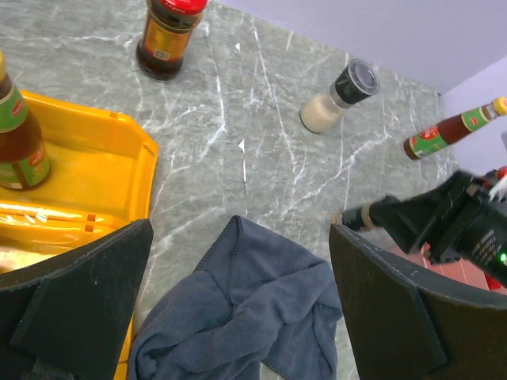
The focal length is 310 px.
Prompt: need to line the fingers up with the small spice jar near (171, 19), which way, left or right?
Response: Left.

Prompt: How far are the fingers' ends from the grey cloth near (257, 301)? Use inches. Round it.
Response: 9 inches.

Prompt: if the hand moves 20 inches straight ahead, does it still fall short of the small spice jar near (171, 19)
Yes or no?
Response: No.

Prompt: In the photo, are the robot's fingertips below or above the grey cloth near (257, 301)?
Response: Above.

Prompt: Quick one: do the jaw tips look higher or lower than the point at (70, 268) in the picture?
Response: Higher.

